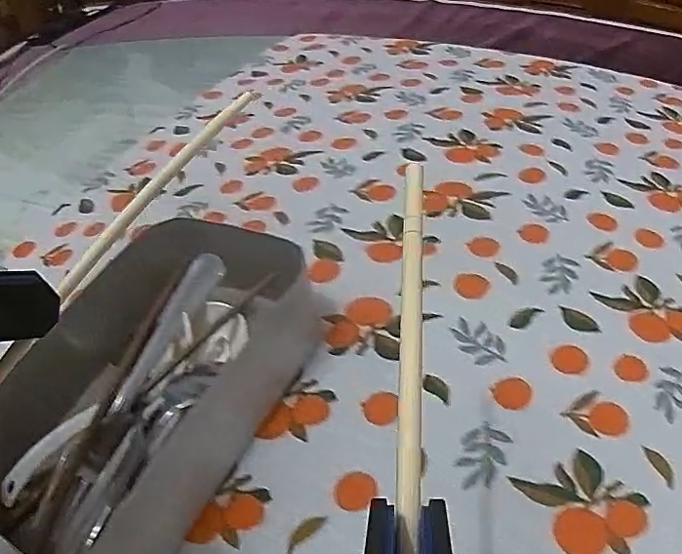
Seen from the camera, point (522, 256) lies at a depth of 376 millimeters.
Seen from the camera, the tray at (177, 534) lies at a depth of 254 millimeters.
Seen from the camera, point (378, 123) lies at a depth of 538 millimeters.
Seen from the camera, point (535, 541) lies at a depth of 234 millimeters.
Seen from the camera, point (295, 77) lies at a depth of 651 millimeters.
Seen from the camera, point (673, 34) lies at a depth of 988 millimeters.
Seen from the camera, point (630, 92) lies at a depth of 553 millimeters.
